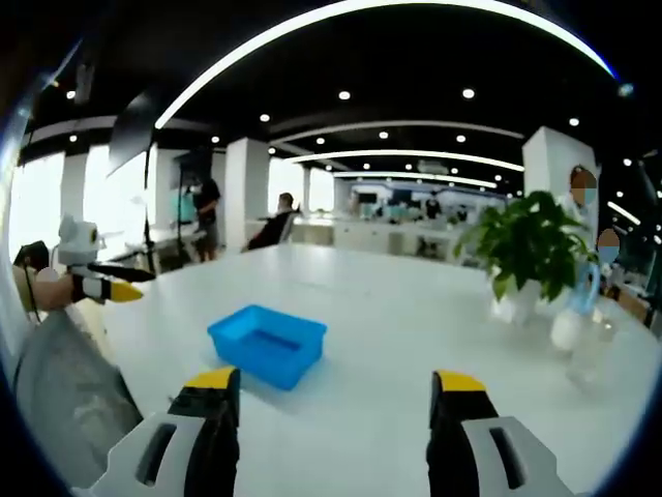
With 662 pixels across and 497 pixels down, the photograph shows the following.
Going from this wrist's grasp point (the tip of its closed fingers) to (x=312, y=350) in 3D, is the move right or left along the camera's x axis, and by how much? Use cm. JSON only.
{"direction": "left", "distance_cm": 3.4}

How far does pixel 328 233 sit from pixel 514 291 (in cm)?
314.0

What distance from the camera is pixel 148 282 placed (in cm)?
57.8

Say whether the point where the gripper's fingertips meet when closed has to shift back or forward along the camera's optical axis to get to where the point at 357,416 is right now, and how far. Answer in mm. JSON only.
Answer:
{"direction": "forward", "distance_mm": 99}

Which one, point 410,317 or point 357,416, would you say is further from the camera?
point 410,317

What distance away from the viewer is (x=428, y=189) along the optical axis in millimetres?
4645

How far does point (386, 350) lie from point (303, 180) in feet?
17.444

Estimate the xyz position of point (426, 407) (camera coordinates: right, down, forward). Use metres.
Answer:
(0.126, 0.192, 0.230)

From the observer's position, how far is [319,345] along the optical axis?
1.057ft

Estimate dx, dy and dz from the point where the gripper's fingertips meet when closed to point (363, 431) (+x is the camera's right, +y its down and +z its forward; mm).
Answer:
(31, 134, 76)

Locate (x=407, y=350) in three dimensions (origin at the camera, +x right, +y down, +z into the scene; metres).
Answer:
(0.134, 0.156, 0.362)

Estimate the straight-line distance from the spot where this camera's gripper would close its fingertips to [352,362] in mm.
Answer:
230

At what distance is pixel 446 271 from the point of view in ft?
2.873

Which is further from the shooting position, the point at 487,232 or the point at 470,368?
the point at 487,232

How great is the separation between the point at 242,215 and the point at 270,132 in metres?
1.705

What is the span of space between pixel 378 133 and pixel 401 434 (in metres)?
4.599

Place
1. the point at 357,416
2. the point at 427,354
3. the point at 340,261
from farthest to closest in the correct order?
1. the point at 340,261
2. the point at 427,354
3. the point at 357,416

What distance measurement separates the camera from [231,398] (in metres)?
0.104

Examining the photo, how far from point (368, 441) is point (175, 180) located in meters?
2.133

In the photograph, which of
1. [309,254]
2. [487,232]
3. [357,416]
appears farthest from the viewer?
[309,254]

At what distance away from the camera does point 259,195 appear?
390.0cm

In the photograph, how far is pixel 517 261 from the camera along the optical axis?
0.356m

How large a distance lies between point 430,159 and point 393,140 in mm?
1204

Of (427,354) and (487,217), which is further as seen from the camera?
(487,217)

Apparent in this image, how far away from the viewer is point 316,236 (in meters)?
3.518

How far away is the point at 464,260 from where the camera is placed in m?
1.980

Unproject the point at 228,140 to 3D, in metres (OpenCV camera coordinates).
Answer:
(-1.970, -2.330, 3.276)
